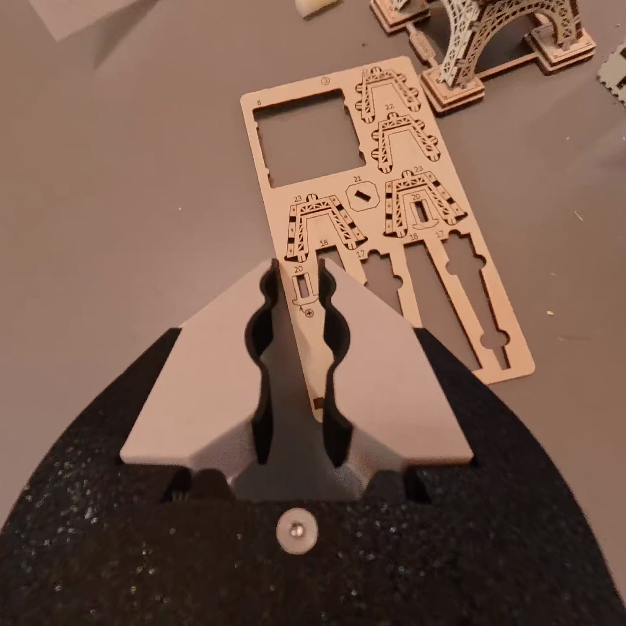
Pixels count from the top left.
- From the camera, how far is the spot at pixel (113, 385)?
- 7.7 cm
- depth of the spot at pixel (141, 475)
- 6.1 cm
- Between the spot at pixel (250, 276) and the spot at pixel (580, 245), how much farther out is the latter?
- 3.2 cm
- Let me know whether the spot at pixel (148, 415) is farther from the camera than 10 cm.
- no
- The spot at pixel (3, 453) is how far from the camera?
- 14.5 cm
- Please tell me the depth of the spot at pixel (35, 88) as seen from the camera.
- 18.7 cm
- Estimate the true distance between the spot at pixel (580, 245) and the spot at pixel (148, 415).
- 17.9 cm
